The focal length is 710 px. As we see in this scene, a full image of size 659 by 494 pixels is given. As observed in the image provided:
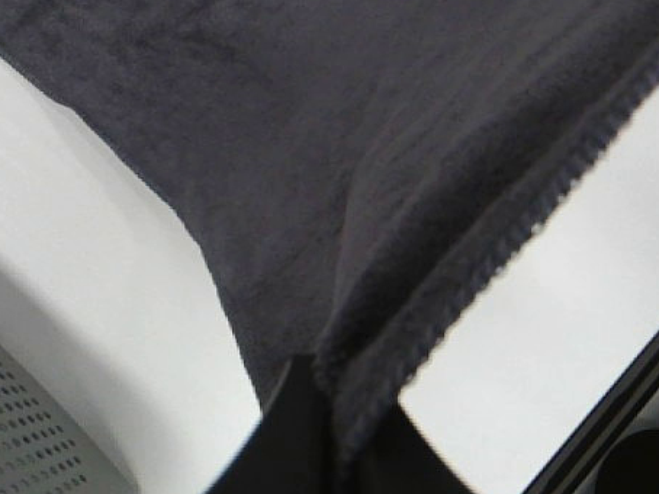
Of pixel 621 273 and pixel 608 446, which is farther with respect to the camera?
pixel 608 446

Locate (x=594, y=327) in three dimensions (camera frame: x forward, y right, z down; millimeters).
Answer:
(431, 157, 48)

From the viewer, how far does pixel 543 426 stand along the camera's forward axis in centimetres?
42.7

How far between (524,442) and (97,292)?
272 mm

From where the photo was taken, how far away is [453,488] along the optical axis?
0.260 ft

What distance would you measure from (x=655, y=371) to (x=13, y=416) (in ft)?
2.106

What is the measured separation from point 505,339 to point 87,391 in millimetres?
255

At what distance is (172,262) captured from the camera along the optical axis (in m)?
0.447

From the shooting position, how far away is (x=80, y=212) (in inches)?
17.84

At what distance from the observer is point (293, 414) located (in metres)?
0.096

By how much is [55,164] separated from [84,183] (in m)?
0.023

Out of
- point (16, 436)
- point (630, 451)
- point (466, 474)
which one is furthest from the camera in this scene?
point (630, 451)

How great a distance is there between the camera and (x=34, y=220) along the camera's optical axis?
45.4 cm

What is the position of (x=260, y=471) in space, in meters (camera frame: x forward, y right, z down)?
(0.083, -0.008, 0.025)

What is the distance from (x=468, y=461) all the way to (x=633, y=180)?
197 millimetres

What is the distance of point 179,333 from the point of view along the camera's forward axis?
1.451 ft

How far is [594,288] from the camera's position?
0.433 metres

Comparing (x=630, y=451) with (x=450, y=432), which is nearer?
(x=450, y=432)

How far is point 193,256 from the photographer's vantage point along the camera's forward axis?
0.446m

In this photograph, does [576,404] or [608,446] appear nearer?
[576,404]

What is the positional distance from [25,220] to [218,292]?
0.140 m

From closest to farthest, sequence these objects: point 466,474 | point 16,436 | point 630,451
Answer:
point 16,436 → point 466,474 → point 630,451

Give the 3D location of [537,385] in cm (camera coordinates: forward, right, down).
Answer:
(42.9, 12.3, 8.2)
